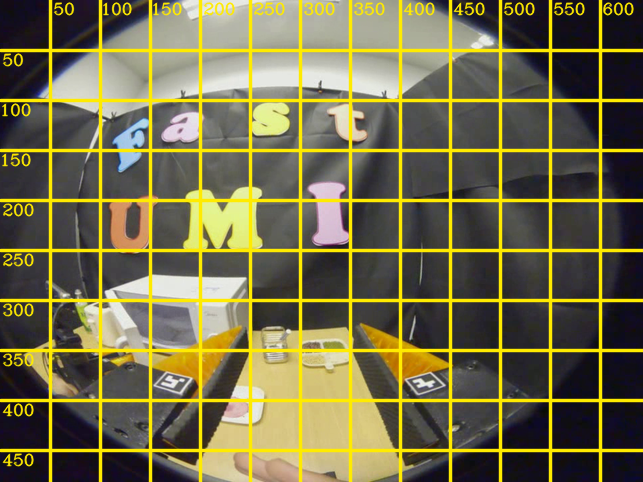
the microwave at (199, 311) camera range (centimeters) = 44.7
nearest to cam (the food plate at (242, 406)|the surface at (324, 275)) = food plate at (242, 406)
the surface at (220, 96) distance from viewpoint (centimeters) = 82.1
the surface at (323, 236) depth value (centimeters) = 92.3
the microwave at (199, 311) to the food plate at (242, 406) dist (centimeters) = 28.8
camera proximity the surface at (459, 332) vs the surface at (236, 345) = surface at (236, 345)
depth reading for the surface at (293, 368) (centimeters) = 51.9
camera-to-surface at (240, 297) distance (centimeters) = 63.7
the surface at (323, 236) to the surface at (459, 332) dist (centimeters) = 76.2
